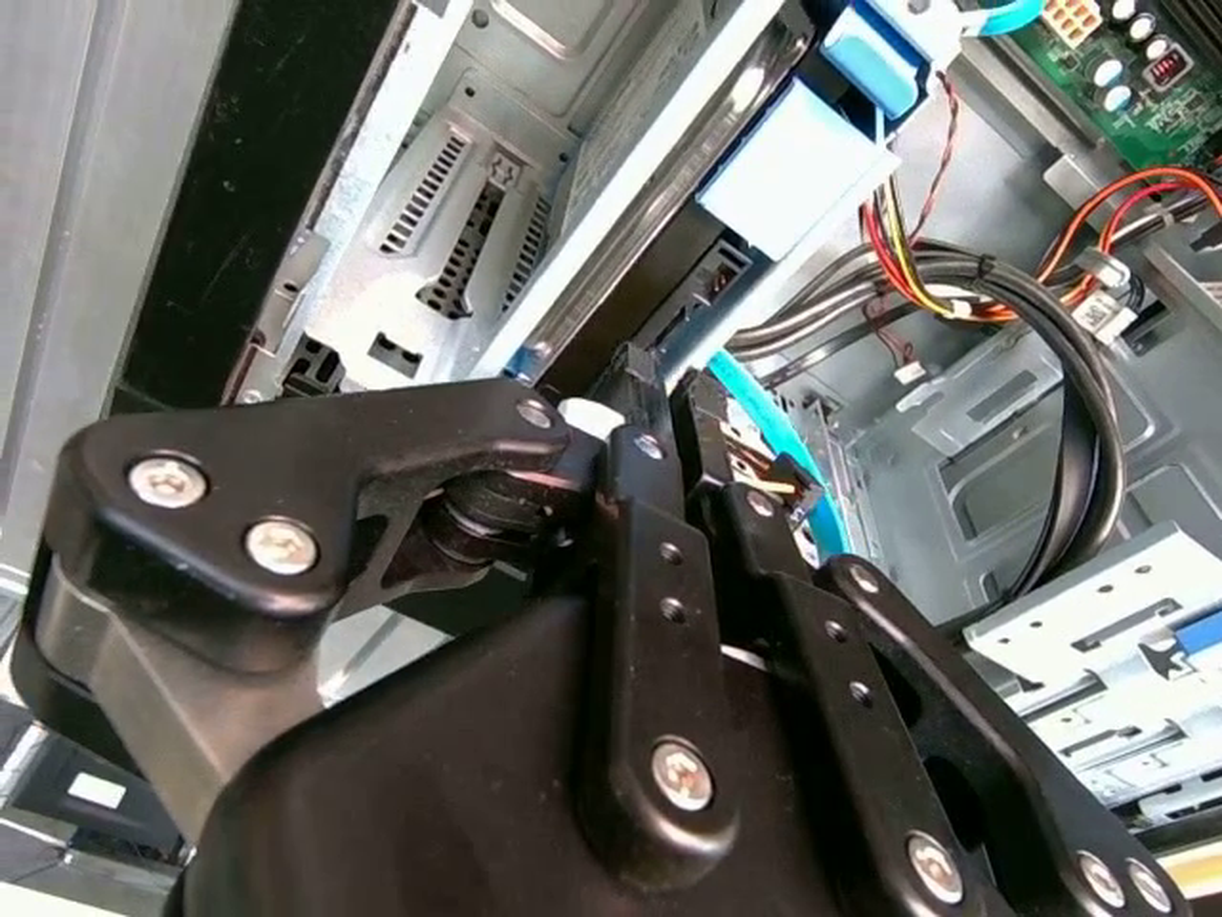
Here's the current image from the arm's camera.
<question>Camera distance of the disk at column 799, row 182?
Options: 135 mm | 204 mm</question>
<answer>135 mm</answer>
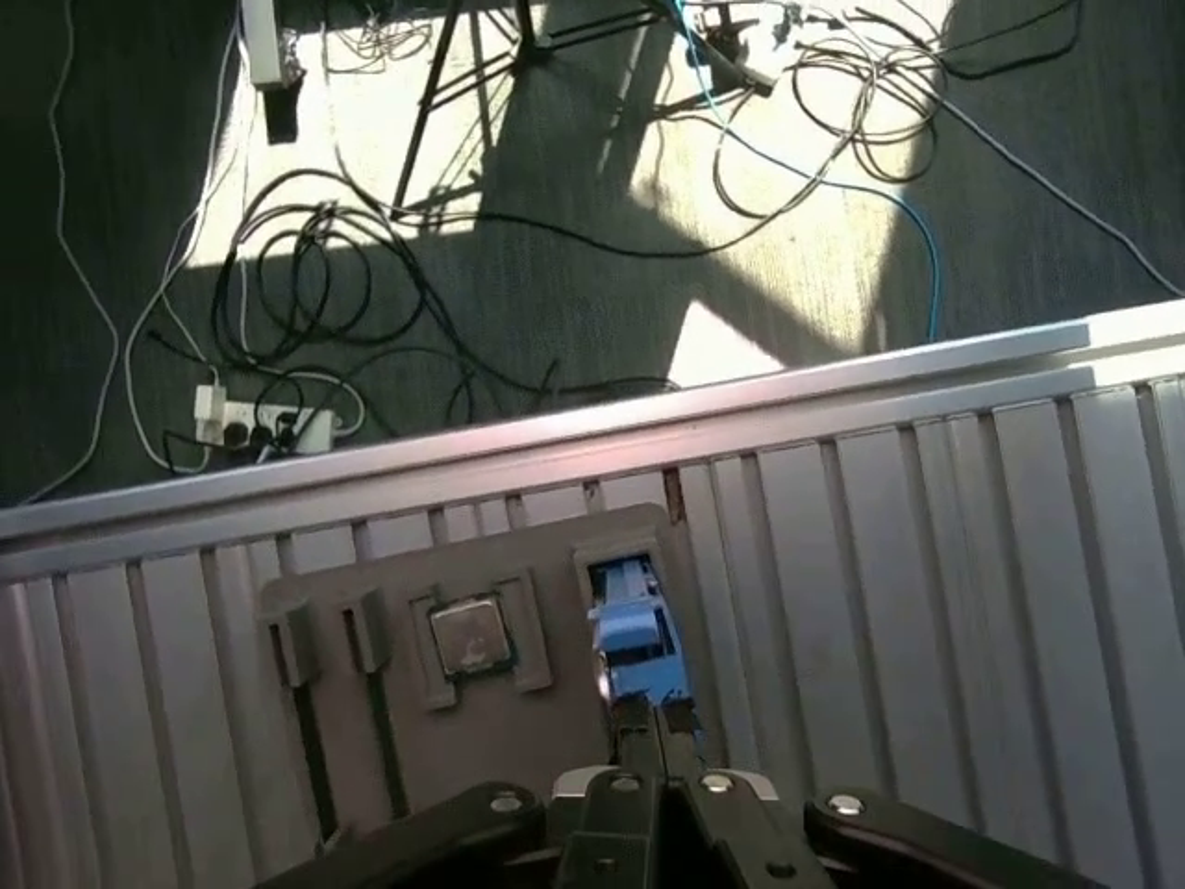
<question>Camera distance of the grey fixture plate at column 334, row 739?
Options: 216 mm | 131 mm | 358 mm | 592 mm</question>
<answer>358 mm</answer>
